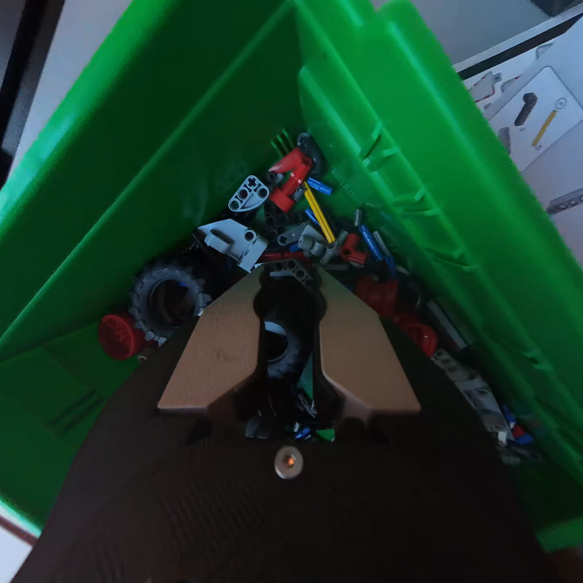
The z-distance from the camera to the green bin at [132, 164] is 0.079 m.
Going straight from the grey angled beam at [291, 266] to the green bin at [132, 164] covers 0.094 m.
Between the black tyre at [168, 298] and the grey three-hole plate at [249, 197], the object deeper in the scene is the black tyre.
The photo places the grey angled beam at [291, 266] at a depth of 0.153 m.
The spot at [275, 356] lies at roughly 0.152 m from the camera.
